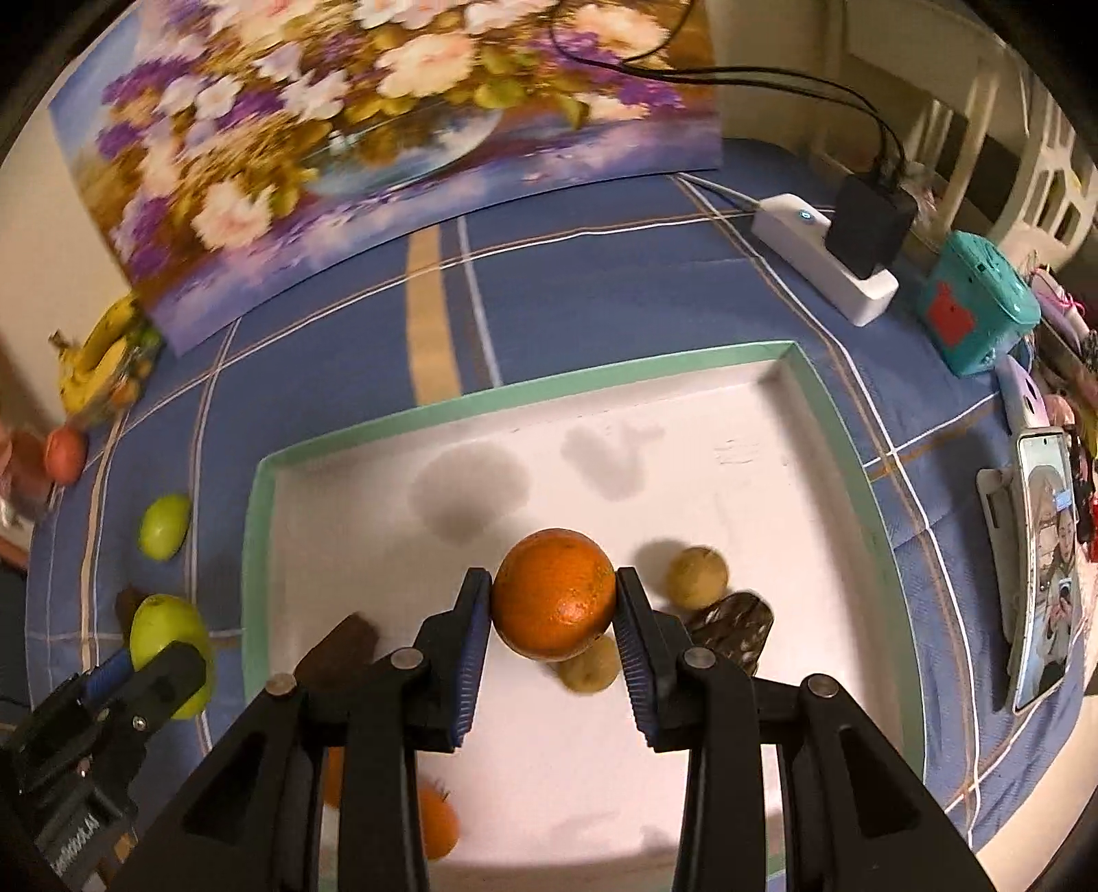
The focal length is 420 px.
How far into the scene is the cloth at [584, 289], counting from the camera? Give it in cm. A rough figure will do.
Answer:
24 centimeters or so.
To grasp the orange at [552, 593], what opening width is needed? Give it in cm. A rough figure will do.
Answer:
The orange at [552, 593]: about 3 centimeters.
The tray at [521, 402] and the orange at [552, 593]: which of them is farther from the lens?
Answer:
Looks like the tray.
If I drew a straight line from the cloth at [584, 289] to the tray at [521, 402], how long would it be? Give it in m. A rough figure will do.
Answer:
Straight line: 0.10 meters.
